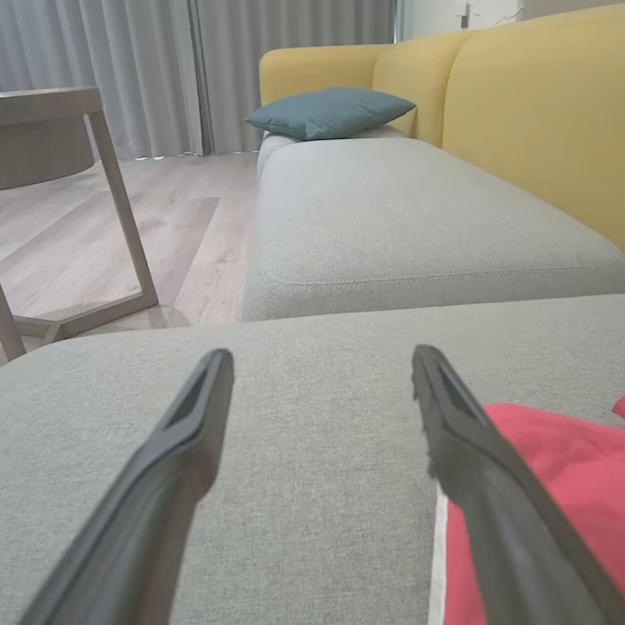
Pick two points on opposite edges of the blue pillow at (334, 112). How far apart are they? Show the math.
Physical size ≈ 56.1 cm
Edge pixels: (258, 128), (403, 99)
Apparent size = √((403 - 258)² + (128 - 99)²) = 148 px
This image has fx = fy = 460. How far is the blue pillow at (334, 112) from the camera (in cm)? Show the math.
Distance = focal length × physical size / apparent size = 460 × 56.1 / 148 = 174.4 cm
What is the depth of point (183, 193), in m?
2.466
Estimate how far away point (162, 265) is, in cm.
157.8
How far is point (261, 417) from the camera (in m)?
0.308
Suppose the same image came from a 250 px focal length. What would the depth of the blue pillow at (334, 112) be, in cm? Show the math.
Distance = focal length × physical size / apparent size = 250 × 56.1 / 148 = 94.8 cm
